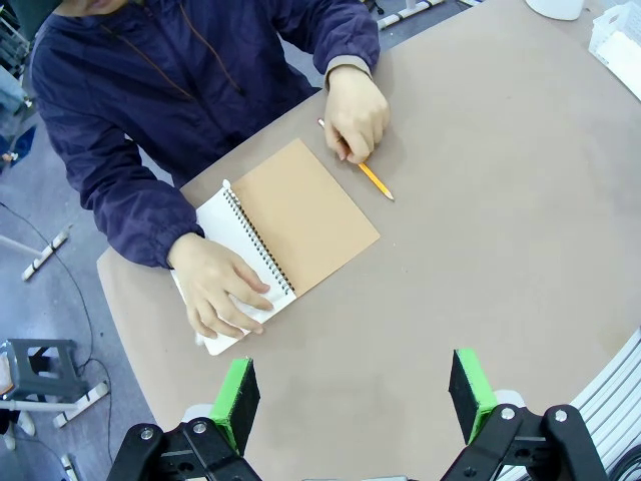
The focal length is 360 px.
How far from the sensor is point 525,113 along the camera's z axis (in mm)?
474

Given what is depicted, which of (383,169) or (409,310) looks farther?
(383,169)

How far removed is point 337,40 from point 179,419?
60.9 centimetres

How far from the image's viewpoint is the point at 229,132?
59.2cm

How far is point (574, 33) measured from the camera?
0.497 meters

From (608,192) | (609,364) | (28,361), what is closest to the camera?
(609,364)

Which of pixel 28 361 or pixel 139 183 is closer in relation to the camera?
pixel 139 183

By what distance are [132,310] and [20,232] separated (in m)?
2.359

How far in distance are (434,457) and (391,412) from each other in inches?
3.20

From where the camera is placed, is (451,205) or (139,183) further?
(139,183)

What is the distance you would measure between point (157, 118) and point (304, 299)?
363mm

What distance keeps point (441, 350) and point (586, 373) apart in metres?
0.205

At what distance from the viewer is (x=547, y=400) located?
0.359 metres

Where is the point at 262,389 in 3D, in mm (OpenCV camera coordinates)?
(-75, 188, 447)

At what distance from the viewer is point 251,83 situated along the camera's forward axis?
1.821 ft

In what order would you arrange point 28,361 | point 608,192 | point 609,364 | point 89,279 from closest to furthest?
point 609,364 < point 608,192 < point 28,361 < point 89,279

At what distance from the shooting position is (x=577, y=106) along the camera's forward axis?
457mm

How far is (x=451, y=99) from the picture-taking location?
0.508 meters

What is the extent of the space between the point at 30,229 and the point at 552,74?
9.270 feet

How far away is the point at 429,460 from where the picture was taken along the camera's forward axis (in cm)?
37.4

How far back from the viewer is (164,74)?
465mm

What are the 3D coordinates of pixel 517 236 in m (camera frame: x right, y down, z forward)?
(0.259, -0.012, 0.428)

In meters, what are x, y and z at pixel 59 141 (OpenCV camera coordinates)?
(-0.404, -0.161, 0.444)
